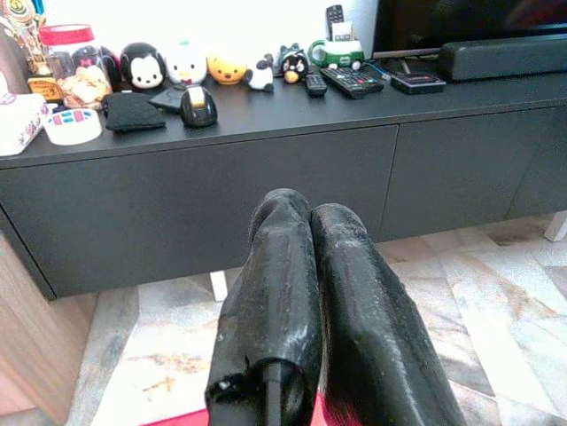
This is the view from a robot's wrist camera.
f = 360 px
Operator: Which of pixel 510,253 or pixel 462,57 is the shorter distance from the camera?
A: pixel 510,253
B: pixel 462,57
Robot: B
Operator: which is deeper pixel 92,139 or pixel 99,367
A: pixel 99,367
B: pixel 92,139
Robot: A
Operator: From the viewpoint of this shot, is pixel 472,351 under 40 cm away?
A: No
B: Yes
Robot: A
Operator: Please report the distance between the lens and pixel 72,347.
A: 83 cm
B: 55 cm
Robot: A
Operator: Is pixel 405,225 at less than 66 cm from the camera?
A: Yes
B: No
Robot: B
